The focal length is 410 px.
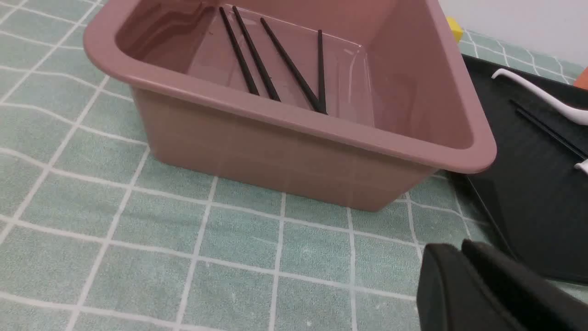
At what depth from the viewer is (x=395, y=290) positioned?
259 millimetres

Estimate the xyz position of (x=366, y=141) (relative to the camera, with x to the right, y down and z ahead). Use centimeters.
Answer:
(3.5, -1.5, 20.8)

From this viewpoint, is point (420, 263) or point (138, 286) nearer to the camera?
point (138, 286)

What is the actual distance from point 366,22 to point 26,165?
346 mm

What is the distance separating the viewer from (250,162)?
25.5 centimetres

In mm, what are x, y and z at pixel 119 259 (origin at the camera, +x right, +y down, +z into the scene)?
(-93, 47, 220)

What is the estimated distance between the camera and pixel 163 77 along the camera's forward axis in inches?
7.62

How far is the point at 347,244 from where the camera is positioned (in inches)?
10.66

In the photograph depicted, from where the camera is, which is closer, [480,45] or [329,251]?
[329,251]

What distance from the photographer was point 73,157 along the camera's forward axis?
0.838ft

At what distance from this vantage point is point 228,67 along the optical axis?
36.5cm

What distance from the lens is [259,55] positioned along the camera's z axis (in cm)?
39.0

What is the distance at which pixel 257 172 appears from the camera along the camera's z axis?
0.264 metres

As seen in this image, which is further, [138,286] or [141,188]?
[141,188]

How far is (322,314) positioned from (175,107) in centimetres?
13.8

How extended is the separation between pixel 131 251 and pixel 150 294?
2.8cm

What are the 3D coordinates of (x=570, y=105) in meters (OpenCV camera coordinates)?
(0.345, -0.083, 0.524)

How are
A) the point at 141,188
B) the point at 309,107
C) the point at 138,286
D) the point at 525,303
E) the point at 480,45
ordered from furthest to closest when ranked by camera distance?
the point at 480,45 → the point at 309,107 → the point at 141,188 → the point at 138,286 → the point at 525,303

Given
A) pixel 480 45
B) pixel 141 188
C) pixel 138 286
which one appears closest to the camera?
pixel 138 286

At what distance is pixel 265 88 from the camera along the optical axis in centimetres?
35.9

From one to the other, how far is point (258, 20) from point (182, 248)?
28.3cm

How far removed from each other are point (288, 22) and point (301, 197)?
24.0 centimetres

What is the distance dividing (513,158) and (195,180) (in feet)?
1.000
